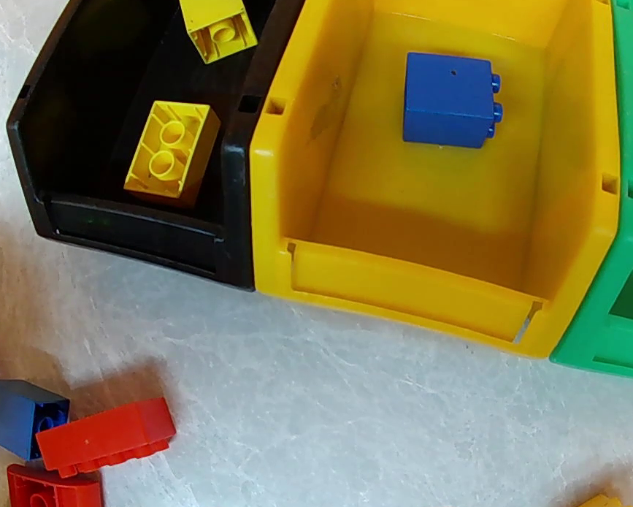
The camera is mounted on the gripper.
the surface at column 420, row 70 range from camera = 7.9 inches
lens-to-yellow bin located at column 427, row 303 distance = 7.0 inches
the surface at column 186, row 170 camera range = 8.5 inches
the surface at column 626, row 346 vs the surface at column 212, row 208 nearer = the surface at column 626, row 346
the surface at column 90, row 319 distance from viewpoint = 9.3 inches
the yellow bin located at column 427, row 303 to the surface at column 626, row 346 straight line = 3.3 inches
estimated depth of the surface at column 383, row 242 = 8.6 inches
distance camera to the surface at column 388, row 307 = 7.2 inches
